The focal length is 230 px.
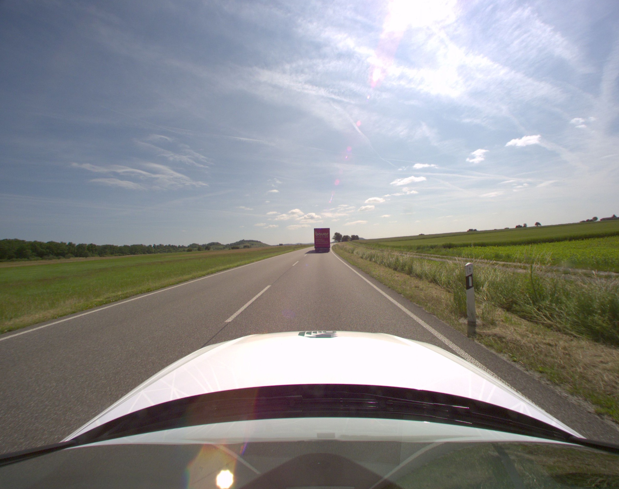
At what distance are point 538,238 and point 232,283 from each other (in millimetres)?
34755

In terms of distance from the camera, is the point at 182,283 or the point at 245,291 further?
the point at 182,283

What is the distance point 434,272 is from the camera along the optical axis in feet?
29.0

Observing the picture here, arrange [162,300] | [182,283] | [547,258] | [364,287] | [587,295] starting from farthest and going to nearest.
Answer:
[547,258] → [182,283] → [364,287] → [162,300] → [587,295]

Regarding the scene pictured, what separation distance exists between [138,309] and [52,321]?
58.9 inches

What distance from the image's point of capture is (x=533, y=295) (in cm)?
492

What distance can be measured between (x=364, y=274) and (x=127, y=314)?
878 centimetres

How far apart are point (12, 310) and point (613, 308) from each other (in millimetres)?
17702

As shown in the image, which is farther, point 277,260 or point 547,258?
point 277,260

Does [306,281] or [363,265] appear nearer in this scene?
[306,281]

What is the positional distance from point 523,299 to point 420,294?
2056 millimetres

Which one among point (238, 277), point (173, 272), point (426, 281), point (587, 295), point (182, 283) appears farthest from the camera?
point (173, 272)

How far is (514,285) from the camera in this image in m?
5.47

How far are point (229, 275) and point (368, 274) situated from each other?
709cm

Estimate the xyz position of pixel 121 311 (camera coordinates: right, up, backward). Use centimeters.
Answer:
(-456, -160, -578)

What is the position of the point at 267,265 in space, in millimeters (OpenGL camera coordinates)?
(-2993, -1512, -16823)

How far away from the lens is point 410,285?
7907 mm

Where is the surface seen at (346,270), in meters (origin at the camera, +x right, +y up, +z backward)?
(2.02, -1.43, -12.76)

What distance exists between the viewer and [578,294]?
4005 mm

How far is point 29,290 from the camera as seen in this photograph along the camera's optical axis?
18056 millimetres

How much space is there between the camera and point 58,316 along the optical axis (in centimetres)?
555

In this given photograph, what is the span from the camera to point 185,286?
9.07 m

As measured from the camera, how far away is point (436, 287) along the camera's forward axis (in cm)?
777
